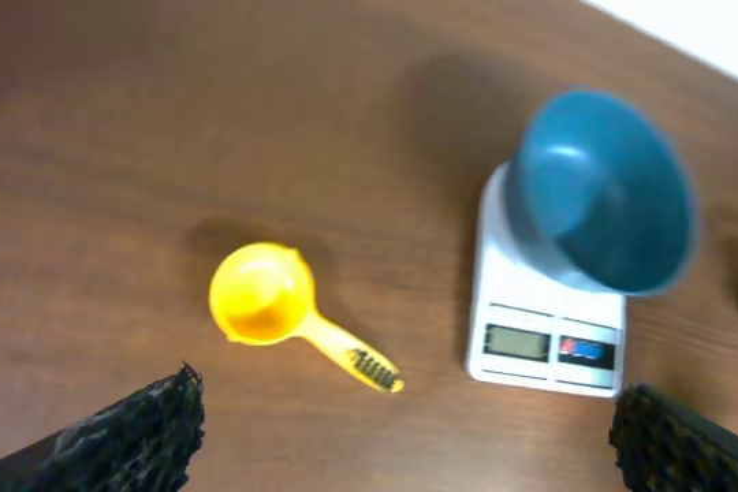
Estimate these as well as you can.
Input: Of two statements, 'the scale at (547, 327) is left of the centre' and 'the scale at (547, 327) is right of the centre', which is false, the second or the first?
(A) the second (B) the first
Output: (B) the first
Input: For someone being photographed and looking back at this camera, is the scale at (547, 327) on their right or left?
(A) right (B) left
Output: (B) left
